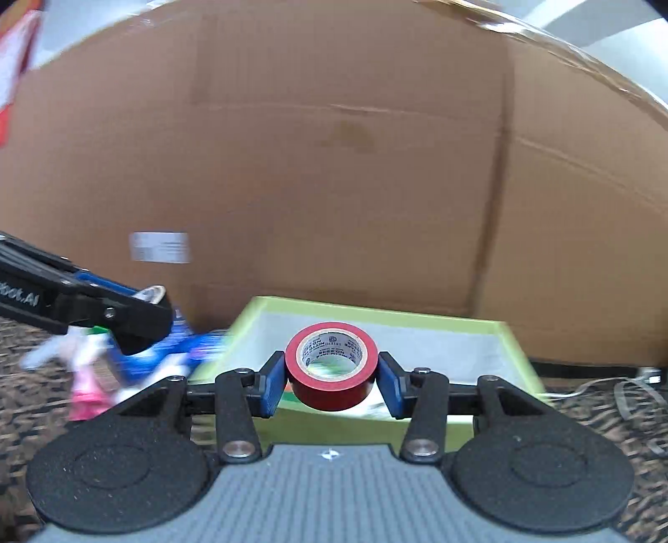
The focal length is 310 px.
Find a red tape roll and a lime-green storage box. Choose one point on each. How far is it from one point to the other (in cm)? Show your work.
Red tape roll: pixel (330, 359), depth: about 14.1 cm
Lime-green storage box: pixel (464, 349), depth: about 33.4 cm
Gap in the image plane: about 16.3 cm
Depth gap = 33.4 - 14.1 = 19.3 cm
Straight-line distance = sqrt(gap in the image plane^2 + depth gap^2) = sqrt(16.3^2 + 19.3^2) = 25.3 cm
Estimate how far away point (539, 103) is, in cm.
24.7
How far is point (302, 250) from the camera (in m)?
0.341
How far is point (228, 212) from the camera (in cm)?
33.2
